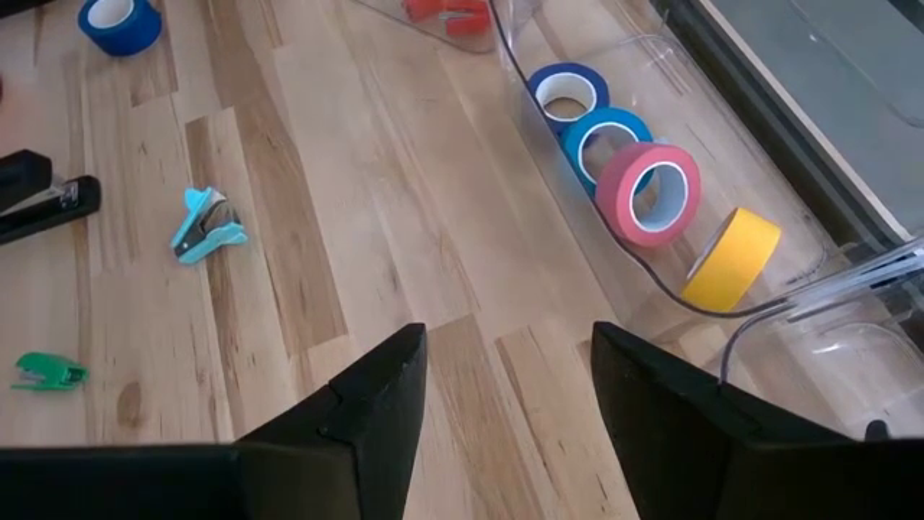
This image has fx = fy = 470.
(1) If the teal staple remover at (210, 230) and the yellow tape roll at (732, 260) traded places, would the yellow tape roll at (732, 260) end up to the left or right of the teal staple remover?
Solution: Left
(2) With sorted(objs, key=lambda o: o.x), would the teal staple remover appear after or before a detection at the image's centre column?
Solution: Before
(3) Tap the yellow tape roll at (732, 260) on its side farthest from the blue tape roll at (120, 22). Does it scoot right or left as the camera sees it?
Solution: Left
